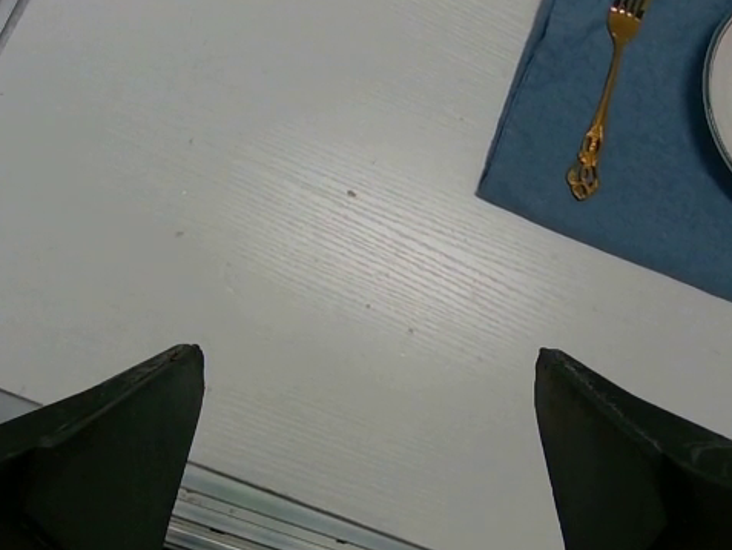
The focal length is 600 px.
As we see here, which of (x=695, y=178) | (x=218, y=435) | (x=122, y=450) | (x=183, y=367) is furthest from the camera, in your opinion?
(x=695, y=178)

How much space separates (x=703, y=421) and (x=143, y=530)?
17.53 inches

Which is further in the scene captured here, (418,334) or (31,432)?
(418,334)

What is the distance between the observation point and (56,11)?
422 millimetres

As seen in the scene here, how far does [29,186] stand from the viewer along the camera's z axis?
40.3 centimetres

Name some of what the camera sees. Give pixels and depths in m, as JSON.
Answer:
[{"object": "fork", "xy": [625, 26], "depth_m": 0.473}]

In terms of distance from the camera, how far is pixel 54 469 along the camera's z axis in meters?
0.086

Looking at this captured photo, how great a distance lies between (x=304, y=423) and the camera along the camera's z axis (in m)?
0.403

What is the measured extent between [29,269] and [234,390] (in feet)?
0.502

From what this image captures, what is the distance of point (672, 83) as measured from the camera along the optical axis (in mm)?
473

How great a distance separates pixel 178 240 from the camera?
410 mm

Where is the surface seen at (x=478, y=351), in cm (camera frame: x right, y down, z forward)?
(8.0, 5.4, 42.5)

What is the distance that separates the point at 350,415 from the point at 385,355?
0.155 ft

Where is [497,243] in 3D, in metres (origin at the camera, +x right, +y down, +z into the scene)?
(0.097, -0.023, 0.438)

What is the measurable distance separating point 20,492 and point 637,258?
0.450 m

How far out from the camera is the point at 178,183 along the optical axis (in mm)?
415

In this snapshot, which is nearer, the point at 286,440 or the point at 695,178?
the point at 286,440

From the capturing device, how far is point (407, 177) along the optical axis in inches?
17.17
